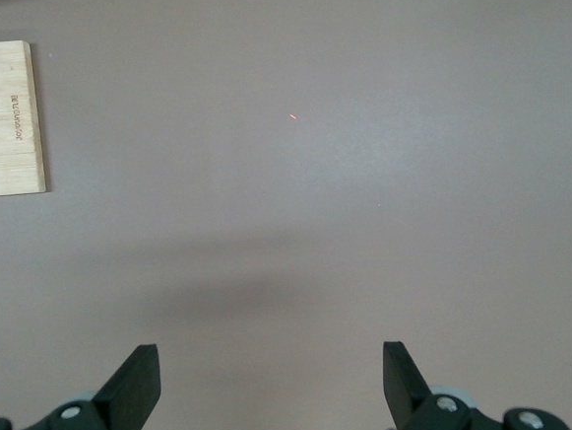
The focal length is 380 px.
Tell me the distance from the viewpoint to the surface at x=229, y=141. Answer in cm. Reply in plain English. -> The camera sees the surface at x=229, y=141 at a depth of 60.9cm.
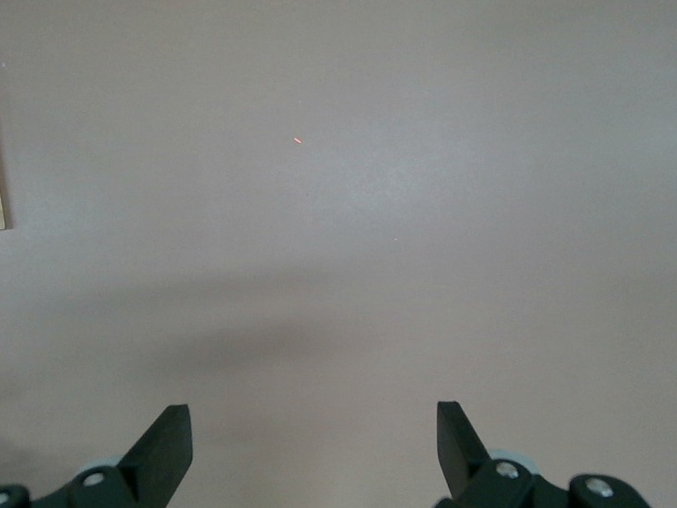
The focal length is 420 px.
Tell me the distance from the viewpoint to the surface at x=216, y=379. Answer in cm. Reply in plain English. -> The camera sees the surface at x=216, y=379 at a depth of 60.6cm.
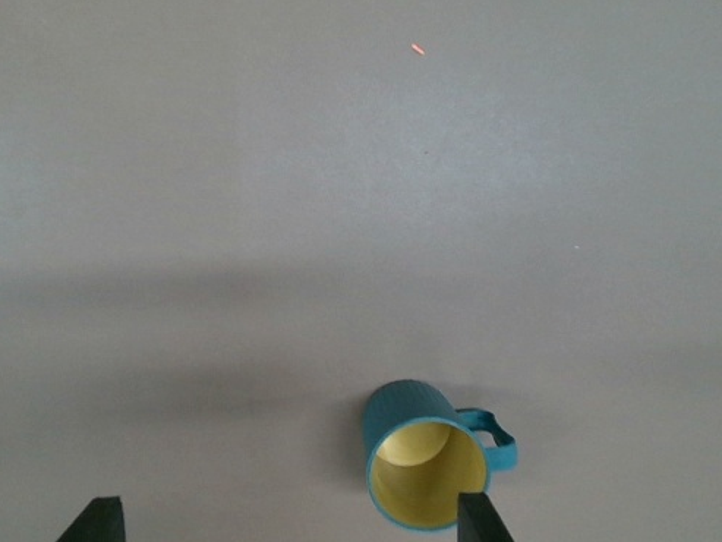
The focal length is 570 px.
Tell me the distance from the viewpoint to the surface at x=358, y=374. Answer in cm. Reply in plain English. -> The camera sees the surface at x=358, y=374 at a depth of 45.6cm.
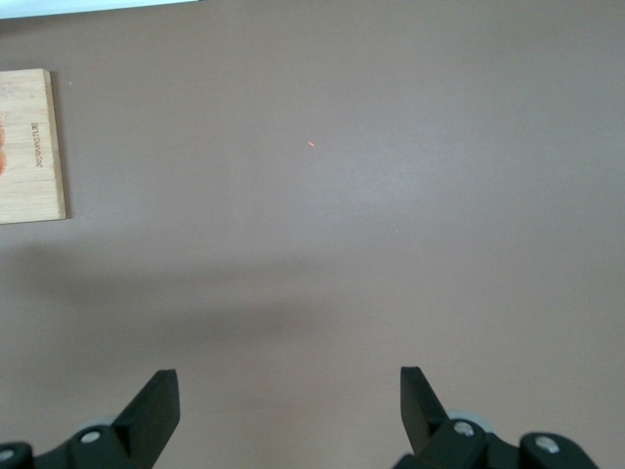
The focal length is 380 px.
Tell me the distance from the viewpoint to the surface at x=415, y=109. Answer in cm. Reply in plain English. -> The camera sees the surface at x=415, y=109 at a depth of 59.5cm.
